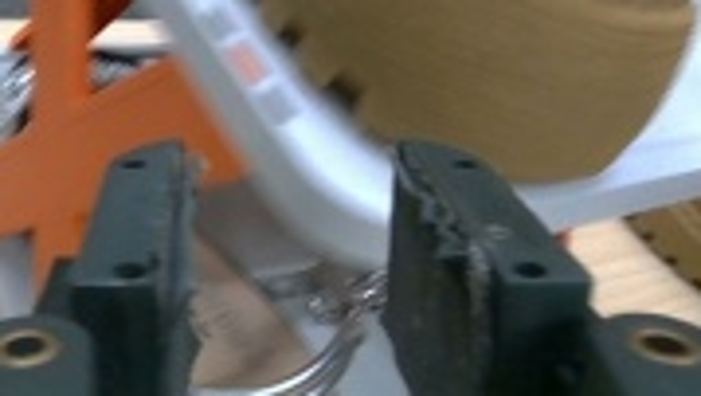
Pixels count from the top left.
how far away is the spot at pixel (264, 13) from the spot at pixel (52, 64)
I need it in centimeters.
Roughly 8.5cm.
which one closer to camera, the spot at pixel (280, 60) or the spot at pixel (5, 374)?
The spot at pixel (5, 374).
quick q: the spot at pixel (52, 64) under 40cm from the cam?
Yes.
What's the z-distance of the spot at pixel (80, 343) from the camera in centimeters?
Roughly 6.8cm.
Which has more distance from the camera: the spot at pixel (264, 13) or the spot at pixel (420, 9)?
The spot at pixel (264, 13).
